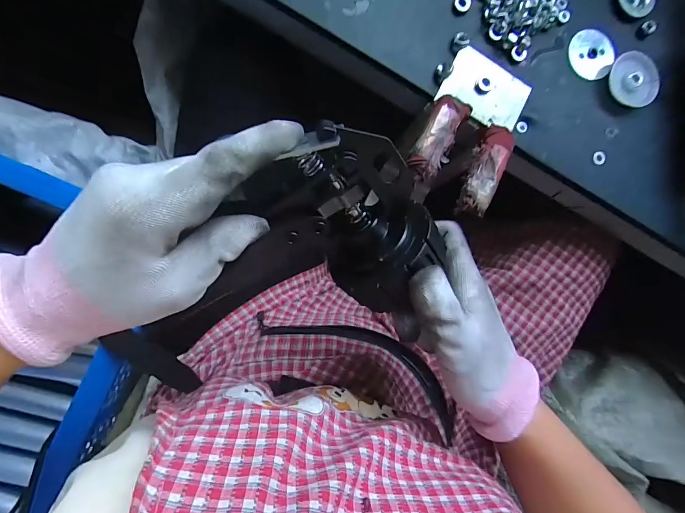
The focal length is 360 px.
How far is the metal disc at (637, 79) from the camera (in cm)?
33.0
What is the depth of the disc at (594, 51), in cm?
33.0
